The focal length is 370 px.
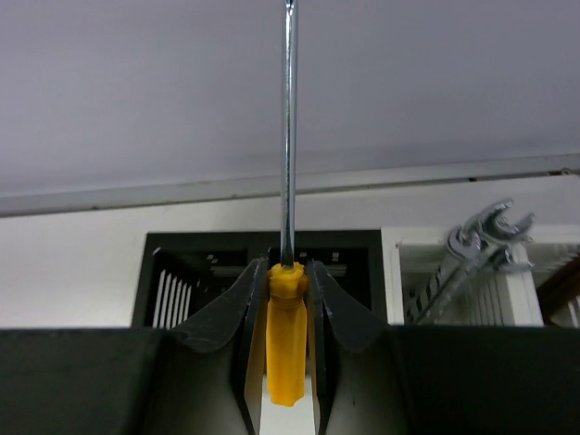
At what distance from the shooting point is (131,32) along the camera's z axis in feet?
0.896

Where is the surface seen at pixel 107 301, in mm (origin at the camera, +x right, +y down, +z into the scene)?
(-206, 95, 408)

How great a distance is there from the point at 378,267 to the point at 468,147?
0.793ft

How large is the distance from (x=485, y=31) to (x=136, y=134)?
0.335 metres

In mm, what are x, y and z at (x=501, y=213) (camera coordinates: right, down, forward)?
(139, -2, 239)

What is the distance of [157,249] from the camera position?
0.948ft

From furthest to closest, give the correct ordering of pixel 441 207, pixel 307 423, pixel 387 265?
pixel 441 207 → pixel 307 423 → pixel 387 265

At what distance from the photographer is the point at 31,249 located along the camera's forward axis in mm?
443

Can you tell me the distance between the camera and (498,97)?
13.84 inches

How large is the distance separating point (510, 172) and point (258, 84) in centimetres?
32.4

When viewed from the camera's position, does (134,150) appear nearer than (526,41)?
No

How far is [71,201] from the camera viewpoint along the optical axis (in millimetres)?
473

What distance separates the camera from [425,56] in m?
0.303

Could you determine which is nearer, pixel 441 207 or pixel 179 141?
pixel 179 141

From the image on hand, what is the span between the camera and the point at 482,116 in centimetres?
37.5

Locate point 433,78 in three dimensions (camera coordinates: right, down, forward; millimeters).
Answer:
(128, -125, 326)

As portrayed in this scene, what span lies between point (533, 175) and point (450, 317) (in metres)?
0.222

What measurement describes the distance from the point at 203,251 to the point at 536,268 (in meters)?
0.263

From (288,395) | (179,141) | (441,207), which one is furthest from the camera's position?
(441,207)

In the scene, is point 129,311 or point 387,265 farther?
point 129,311

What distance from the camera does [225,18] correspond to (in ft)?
0.872

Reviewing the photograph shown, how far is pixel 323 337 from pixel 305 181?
389mm

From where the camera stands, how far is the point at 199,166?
443mm
